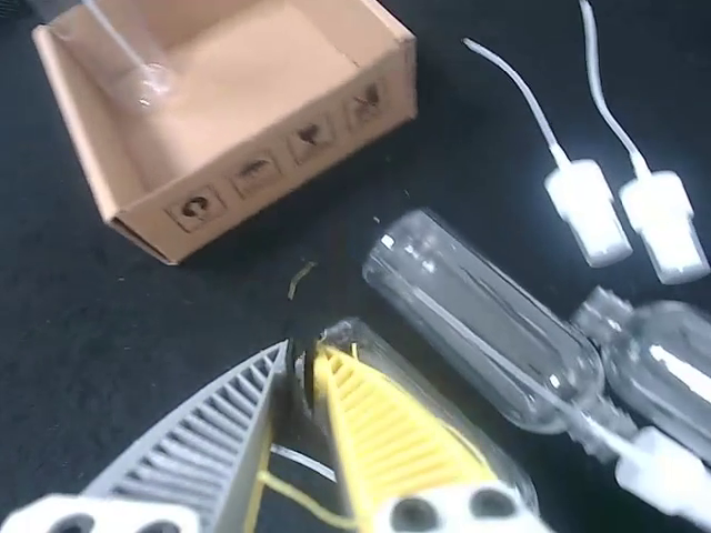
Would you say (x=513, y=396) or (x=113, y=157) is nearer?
(x=513, y=396)

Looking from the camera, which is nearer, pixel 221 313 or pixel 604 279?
pixel 604 279

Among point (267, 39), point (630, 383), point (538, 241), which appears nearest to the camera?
point (630, 383)

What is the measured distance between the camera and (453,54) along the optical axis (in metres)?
0.296

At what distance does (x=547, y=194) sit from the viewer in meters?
0.240

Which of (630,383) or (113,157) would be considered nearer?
(630,383)

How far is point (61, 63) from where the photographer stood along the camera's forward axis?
278 mm

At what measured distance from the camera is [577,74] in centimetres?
26.8

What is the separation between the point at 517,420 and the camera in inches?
7.81

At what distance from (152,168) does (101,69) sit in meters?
0.067

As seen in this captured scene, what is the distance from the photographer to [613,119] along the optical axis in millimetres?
249

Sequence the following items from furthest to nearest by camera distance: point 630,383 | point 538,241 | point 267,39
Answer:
point 267,39, point 538,241, point 630,383

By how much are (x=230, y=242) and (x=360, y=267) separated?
0.078 metres

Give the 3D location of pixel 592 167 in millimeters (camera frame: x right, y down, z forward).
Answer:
(111, -41, 226)

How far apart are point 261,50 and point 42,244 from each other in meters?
0.192

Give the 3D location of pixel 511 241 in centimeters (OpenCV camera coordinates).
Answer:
(7.8, -0.8, 23.6)

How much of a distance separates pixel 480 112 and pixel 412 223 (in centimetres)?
9.2

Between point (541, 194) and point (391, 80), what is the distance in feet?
0.304

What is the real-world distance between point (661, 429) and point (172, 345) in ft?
0.743

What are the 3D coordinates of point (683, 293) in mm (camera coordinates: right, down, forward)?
(140, 14, 209)

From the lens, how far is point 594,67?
0.267 meters

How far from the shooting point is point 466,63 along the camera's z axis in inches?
11.47

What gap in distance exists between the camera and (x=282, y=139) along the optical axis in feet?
0.808
